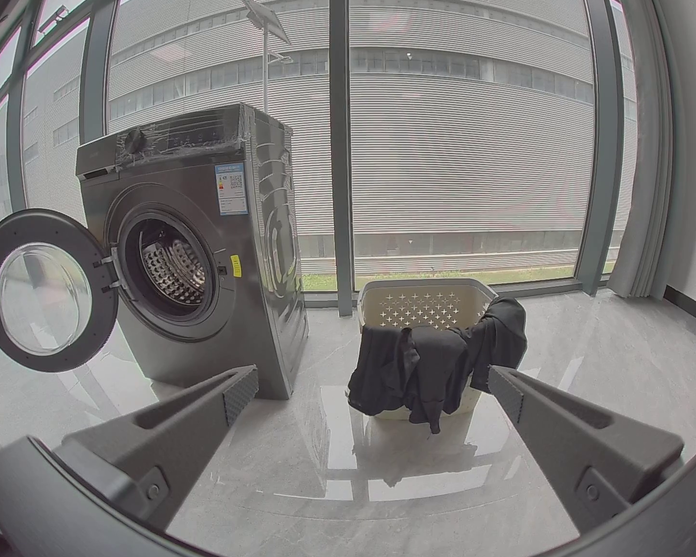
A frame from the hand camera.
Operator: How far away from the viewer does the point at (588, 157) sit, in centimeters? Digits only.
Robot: 94.0
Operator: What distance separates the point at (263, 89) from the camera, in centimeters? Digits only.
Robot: 91.0
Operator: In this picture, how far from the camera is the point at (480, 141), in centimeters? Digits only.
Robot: 97.0
